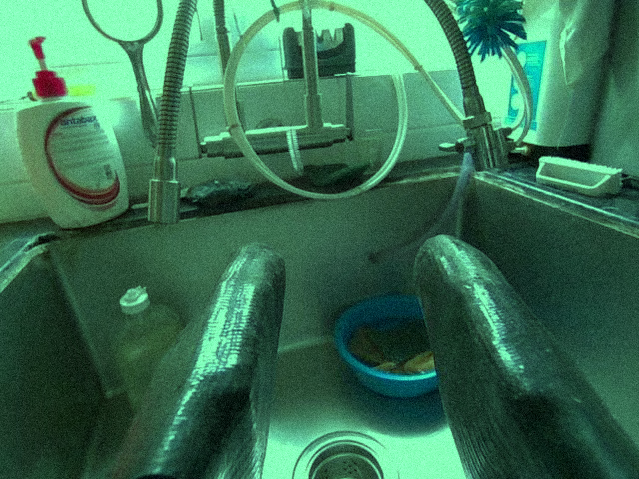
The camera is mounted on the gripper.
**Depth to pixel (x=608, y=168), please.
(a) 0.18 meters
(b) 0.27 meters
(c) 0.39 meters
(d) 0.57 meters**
c

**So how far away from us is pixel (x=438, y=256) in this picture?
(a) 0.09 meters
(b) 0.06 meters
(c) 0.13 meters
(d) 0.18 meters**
a

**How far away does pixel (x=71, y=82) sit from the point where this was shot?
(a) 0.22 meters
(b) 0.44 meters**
b

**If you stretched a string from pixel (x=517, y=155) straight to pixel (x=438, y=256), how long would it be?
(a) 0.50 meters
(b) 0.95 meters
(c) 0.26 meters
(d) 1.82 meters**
a

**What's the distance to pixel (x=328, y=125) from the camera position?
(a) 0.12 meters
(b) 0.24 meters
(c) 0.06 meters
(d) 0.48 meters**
d

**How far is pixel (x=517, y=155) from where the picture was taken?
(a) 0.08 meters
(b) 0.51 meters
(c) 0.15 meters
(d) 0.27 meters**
b

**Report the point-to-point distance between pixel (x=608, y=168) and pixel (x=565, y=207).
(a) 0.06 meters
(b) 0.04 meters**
a

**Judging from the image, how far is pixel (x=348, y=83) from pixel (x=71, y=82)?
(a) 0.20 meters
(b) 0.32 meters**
b

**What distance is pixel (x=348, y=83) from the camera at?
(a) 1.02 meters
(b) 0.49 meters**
b

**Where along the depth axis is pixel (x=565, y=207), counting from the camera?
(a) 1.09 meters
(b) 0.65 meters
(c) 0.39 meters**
c

